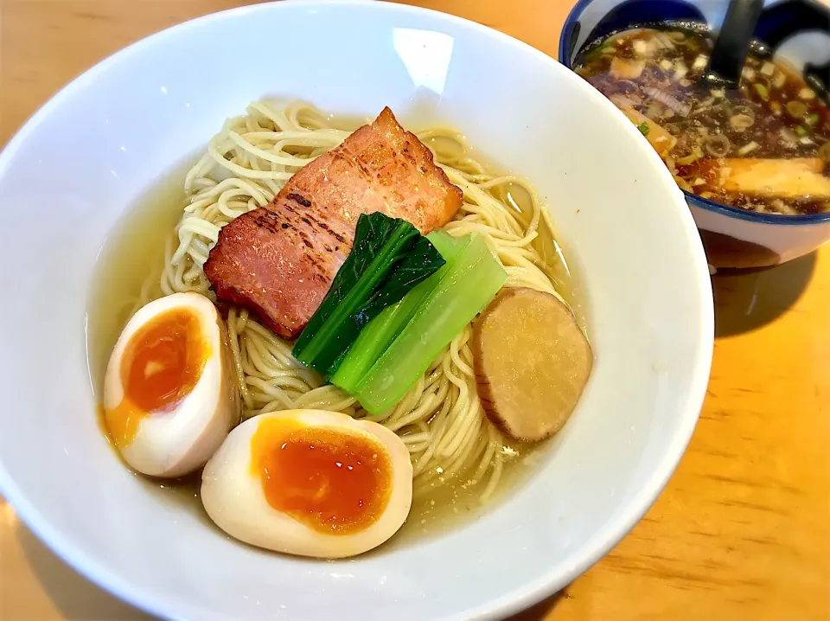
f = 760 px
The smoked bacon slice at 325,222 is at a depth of 22.7 centimeters.
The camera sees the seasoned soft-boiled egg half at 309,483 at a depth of 19.0 centimeters.
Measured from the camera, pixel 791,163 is 25.0 centimeters away.
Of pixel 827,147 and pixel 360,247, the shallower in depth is pixel 360,247.
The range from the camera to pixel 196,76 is 24.2 centimeters.
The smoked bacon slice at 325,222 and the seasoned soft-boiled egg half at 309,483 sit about 7.8 centimeters from each other.
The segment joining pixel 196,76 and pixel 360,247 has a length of 8.0 centimeters.
